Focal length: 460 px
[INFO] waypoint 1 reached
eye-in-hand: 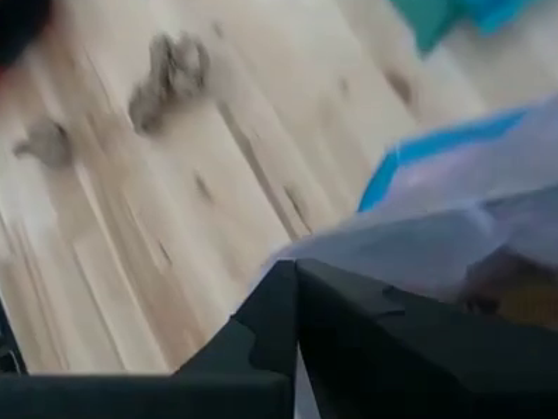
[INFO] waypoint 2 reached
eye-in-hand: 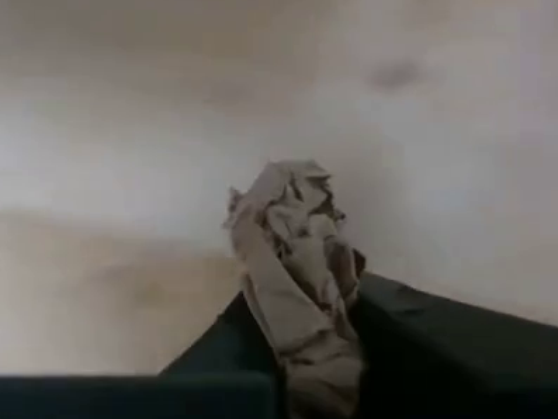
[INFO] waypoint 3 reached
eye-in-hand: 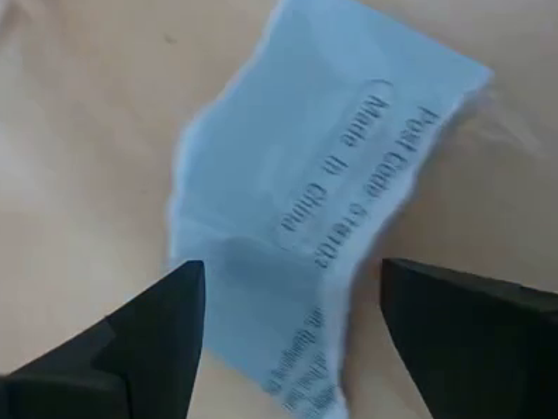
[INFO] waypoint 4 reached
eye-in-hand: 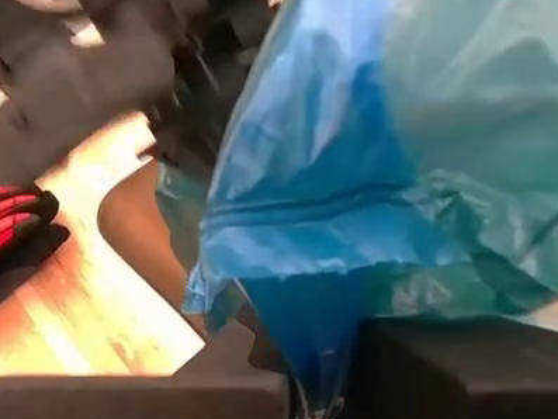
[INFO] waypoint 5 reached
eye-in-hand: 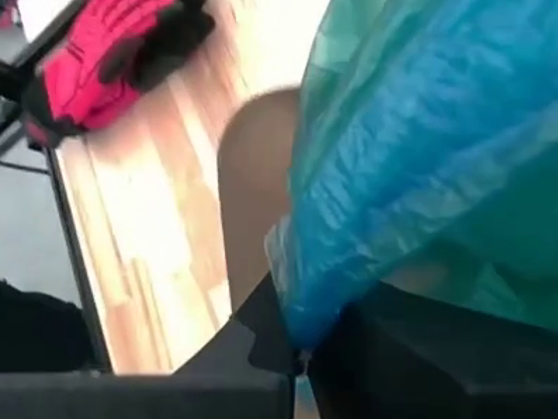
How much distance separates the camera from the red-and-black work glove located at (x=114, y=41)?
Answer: 42.5 centimetres
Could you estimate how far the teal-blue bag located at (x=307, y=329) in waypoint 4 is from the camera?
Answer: 6.8 centimetres
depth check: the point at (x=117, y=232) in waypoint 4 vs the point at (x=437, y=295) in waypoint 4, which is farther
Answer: the point at (x=117, y=232) in waypoint 4
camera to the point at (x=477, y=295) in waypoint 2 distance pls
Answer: 11.8 centimetres
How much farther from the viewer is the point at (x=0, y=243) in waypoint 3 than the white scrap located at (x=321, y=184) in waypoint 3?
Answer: 5.2 centimetres
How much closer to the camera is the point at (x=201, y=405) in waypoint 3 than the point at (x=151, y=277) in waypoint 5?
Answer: 32.0 centimetres
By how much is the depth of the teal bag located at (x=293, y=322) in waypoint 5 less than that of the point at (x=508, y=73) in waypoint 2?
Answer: 3.5 centimetres
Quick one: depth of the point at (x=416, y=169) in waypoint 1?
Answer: 25.2 centimetres
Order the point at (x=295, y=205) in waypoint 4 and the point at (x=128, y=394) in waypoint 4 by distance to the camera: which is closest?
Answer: the point at (x=128, y=394) in waypoint 4
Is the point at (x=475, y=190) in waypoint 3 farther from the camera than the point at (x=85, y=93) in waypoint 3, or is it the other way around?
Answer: the point at (x=85, y=93) in waypoint 3
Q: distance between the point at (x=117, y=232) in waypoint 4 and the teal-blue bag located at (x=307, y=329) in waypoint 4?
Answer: 46.4 centimetres
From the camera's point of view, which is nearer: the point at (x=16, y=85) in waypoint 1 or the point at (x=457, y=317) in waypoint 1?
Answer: the point at (x=457, y=317) in waypoint 1
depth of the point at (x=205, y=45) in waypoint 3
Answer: 11.5 centimetres
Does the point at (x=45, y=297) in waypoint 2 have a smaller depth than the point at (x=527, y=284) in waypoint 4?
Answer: no
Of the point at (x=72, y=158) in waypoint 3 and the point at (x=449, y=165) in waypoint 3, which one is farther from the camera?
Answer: the point at (x=72, y=158) in waypoint 3
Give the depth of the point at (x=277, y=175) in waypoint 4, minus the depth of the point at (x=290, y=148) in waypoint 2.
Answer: -5.2 centimetres
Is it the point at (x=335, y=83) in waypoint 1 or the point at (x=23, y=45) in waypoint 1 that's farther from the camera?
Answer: the point at (x=23, y=45) in waypoint 1
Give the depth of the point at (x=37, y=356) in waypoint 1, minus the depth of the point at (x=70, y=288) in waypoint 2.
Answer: 37.5 centimetres
